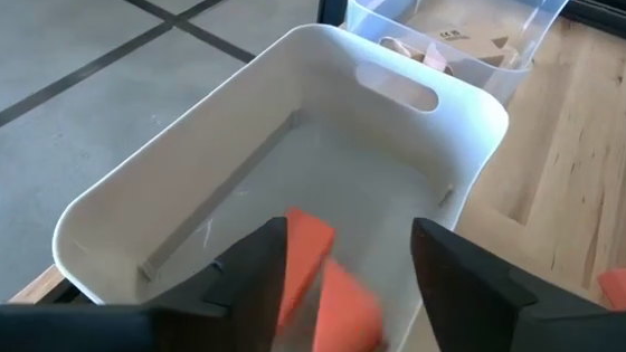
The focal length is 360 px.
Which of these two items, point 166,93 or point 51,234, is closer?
point 51,234

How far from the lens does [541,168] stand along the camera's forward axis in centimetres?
27.5

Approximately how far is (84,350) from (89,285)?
0.112 meters

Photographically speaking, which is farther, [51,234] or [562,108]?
[51,234]

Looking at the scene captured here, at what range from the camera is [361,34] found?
0.255 meters

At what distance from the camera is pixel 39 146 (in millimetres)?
1270

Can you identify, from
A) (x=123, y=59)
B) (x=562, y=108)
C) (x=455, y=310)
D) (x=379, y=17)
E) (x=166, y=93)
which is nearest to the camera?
(x=455, y=310)

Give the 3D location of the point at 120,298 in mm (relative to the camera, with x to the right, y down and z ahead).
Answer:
(-86, 55, 163)

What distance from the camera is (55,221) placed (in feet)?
3.645

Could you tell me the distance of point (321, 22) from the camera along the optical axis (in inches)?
16.20

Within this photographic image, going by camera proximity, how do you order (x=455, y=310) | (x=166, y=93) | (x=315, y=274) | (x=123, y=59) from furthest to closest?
1. (x=123, y=59)
2. (x=166, y=93)
3. (x=315, y=274)
4. (x=455, y=310)

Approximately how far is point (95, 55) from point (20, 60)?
287 millimetres

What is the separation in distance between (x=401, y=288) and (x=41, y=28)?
2075mm

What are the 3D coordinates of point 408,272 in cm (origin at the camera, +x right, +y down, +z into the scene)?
(5.6, 5.6, 21.1)

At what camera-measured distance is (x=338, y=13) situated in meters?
0.395

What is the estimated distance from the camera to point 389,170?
254mm

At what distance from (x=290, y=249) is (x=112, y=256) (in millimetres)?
83

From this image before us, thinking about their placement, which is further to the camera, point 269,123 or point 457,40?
point 457,40

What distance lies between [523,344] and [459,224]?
19.6 cm

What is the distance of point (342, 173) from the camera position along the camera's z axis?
252 mm

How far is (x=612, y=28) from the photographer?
0.402 m

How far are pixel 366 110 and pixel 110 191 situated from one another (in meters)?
0.164

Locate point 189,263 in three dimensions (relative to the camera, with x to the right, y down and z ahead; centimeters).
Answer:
(-7.0, 5.0, 20.9)
